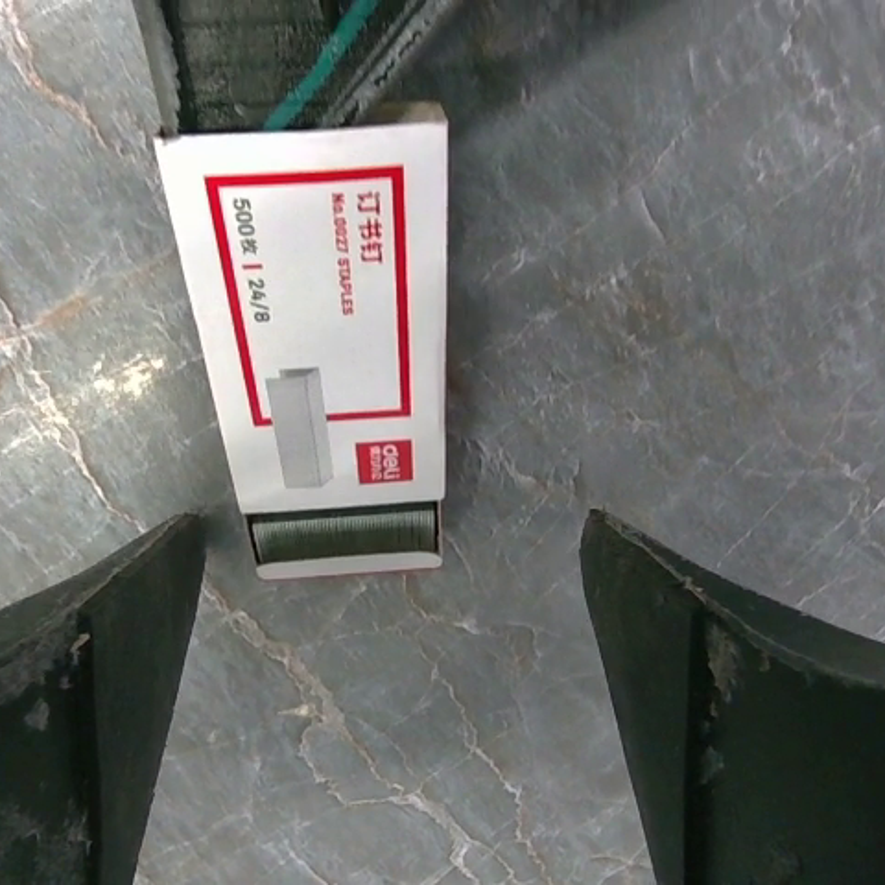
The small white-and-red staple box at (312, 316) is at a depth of 10.9 centimeters.
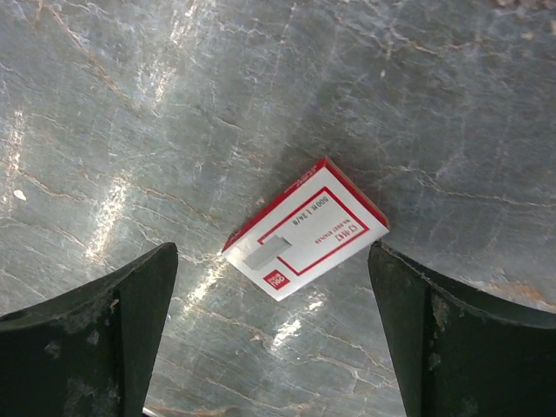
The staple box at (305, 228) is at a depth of 14.6 centimeters.
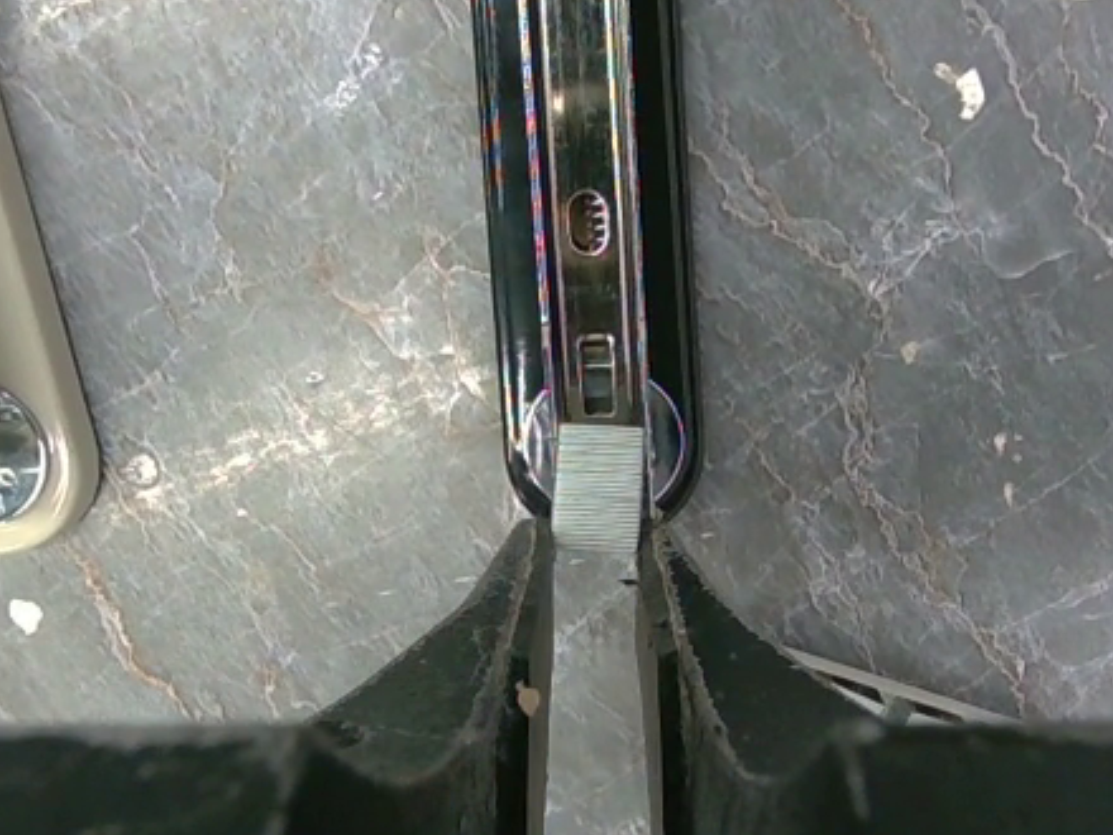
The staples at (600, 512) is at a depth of 13.7 centimeters.
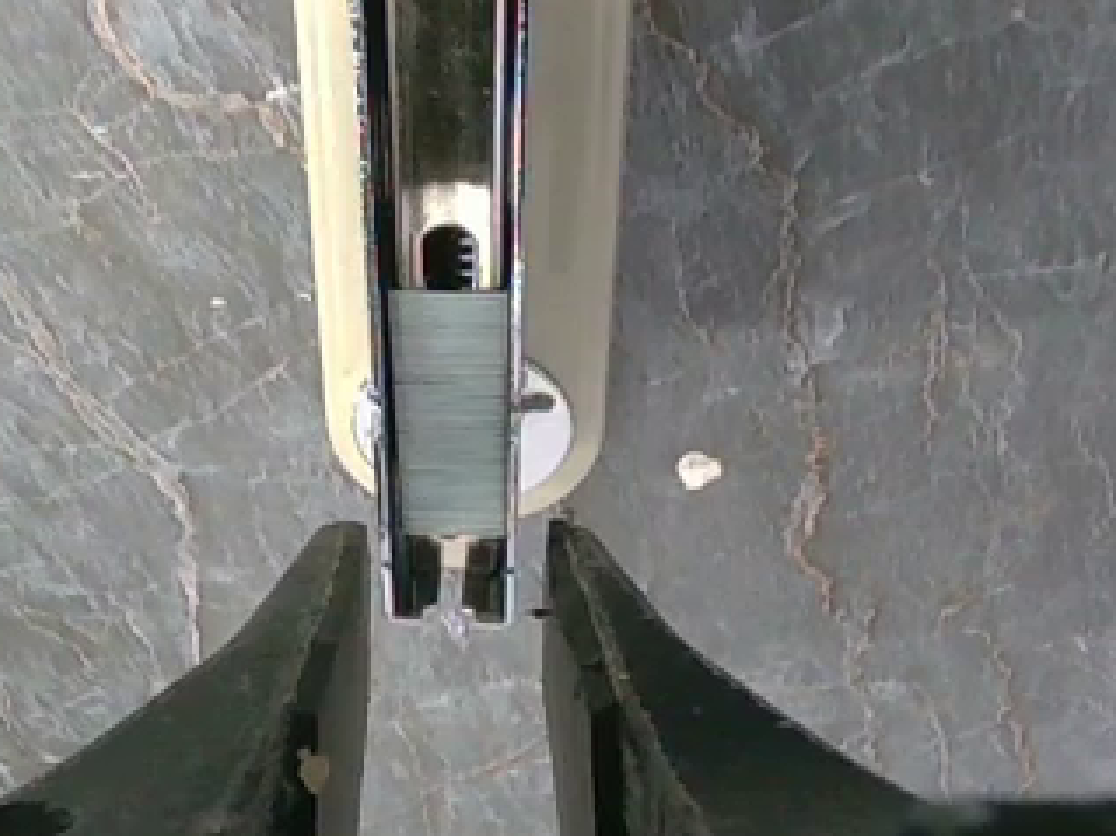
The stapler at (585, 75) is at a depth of 13.7 centimeters.
